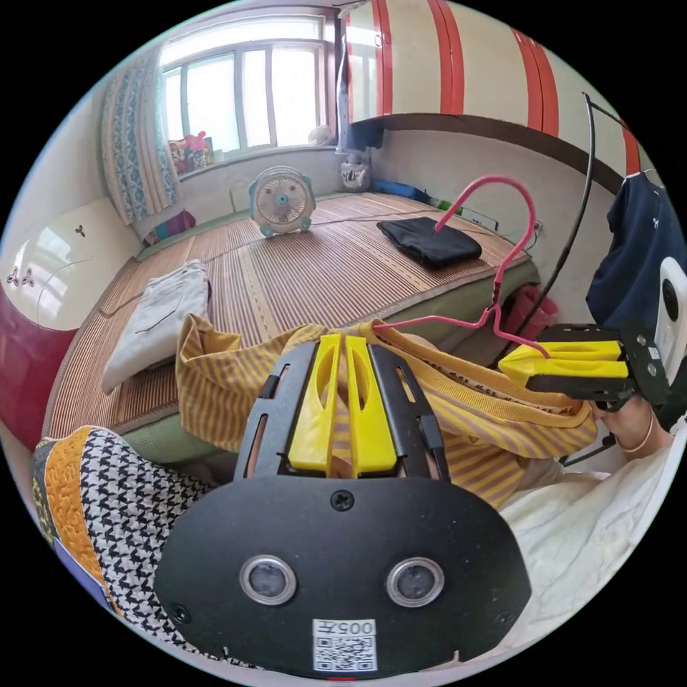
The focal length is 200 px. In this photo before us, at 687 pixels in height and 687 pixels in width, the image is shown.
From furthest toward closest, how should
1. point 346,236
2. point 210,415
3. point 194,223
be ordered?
1. point 194,223
2. point 346,236
3. point 210,415

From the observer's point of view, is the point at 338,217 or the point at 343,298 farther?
the point at 338,217

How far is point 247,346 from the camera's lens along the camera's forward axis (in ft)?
1.586

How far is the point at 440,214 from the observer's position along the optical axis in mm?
1291

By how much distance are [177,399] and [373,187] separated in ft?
8.195

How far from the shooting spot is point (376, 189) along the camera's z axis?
1.818m

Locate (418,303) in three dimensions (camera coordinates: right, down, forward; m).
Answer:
(0.229, -0.141, 0.610)

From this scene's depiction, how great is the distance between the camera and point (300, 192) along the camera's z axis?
0.872 metres

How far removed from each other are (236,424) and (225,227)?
1637 millimetres

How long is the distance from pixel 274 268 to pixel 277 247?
0.211 meters

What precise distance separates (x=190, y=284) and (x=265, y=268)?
1.051 feet

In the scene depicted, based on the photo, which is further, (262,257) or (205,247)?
(205,247)

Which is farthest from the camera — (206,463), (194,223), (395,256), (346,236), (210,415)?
(194,223)

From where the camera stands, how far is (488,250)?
2.897 feet

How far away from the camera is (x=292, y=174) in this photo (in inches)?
31.89

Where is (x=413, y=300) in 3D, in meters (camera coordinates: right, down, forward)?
(0.211, -0.146, 0.606)

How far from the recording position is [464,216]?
1423 millimetres

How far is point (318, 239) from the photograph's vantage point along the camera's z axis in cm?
91.0

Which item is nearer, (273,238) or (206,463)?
(206,463)

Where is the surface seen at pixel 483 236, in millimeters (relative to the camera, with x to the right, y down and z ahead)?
(897, -727, 1028)

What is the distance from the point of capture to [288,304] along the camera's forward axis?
585 mm

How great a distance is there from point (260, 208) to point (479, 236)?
1318 millimetres

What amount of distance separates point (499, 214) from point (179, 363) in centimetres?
215.2
